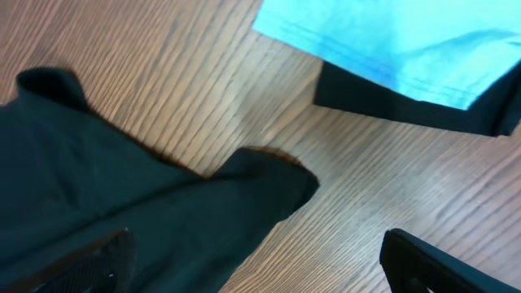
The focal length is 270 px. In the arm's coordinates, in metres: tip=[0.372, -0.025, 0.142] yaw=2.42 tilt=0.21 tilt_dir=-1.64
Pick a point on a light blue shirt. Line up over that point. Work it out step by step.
Light blue shirt: at (391, 45)
Going straight down, the gripper lands at: (280, 141)
Offset right in the image ≈ 0.083 m
Offset up in the image ≈ 0.081 m
Image right, in the arm's axes = (cos(yaw), sin(yaw)) = (cos(2.42), sin(2.42)) = (-0.751, 0.661)
Image up, in the arm's axes = (-sin(yaw), cos(yaw)) = (-0.661, -0.751)
Move = offset right · image right + offset up · image up = 0.083 · (-0.751, 0.661) + 0.081 · (-0.661, -0.751) = (-0.116, -0.006) m
Goal = tip + move = (0.372, -0.025) + (-0.116, -0.006) = (0.256, -0.031) m
Length of the move = √((-0.116)² + (-0.006)²) = 0.116 m
Lined up already (within 0.02 m)? 0.116 ≥ 0.02, so no
